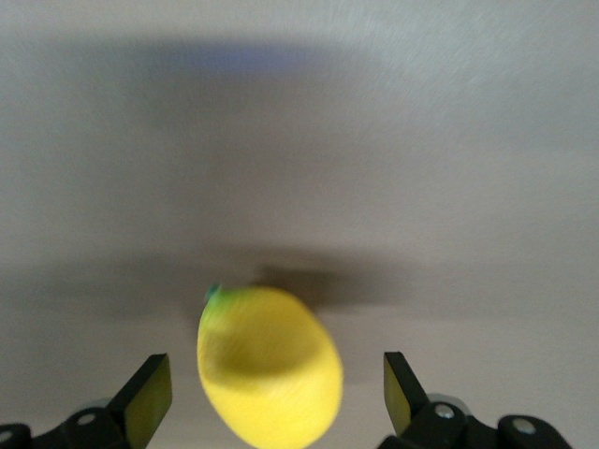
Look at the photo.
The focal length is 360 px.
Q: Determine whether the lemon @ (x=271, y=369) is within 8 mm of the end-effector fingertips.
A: Nope.
